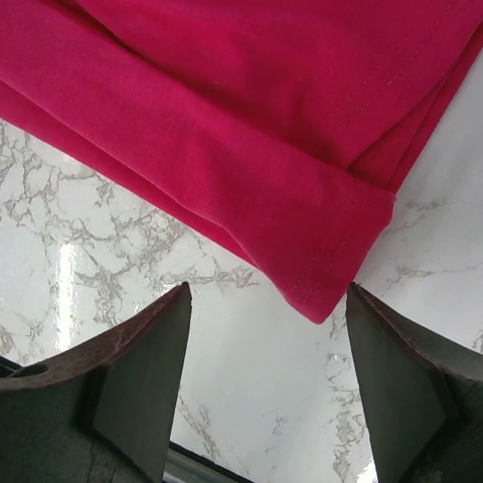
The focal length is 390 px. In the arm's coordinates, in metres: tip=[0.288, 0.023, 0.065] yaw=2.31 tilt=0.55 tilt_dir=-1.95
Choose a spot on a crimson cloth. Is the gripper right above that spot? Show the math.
Crimson cloth: pixel (271, 121)
Going straight down, the gripper lands at: (285, 265)
Gap right in the image: about -0.010 m
Gap up in the image: about 0.060 m
Image right, in the arm's axes = (cos(yaw), sin(yaw)) = (cos(2.31), sin(2.31)) = (-0.674, 0.739)
Image up, in the arm's axes = (-sin(yaw), cos(yaw)) = (-0.739, -0.674)
Move = gap right * image right + gap up * image up = -0.010 * (-0.674, 0.739) + 0.060 * (-0.739, -0.674) = (-0.038, -0.048) m
New position = tip + move = (0.288, 0.023) + (-0.038, -0.048) = (0.250, -0.025) m
Length of the move = sqrt((-0.038)^2 + (-0.048)^2) = 0.061 m
Lined up (within 0.02 m)? 0.061 >= 0.02, so no
